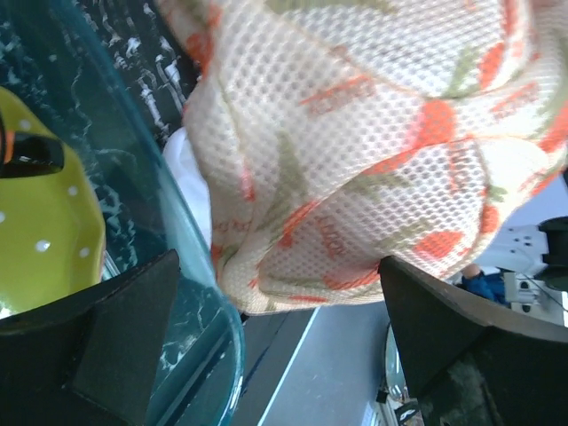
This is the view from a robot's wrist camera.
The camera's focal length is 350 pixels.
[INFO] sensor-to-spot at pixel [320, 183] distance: 12.0 cm
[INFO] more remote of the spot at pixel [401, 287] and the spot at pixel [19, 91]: the spot at pixel [19, 91]
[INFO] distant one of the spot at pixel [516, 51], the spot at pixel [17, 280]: the spot at pixel [17, 280]
